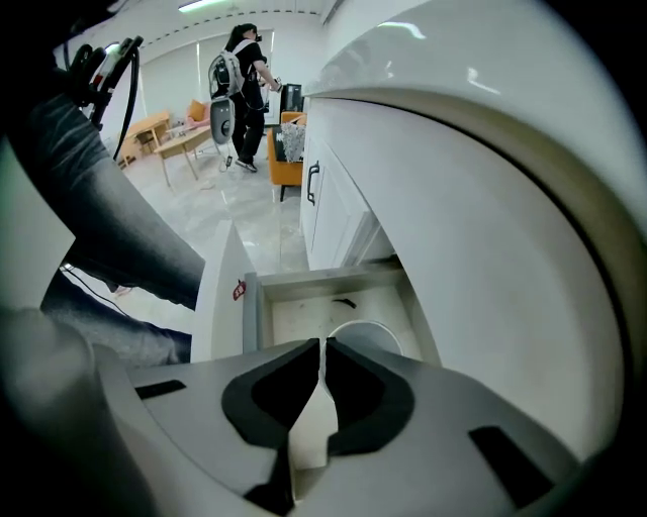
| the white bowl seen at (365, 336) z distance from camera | 12.9 cm |
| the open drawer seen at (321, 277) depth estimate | 18.5 cm |
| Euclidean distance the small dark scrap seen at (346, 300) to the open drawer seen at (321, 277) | 7.3 cm |
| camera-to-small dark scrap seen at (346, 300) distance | 23.2 cm |
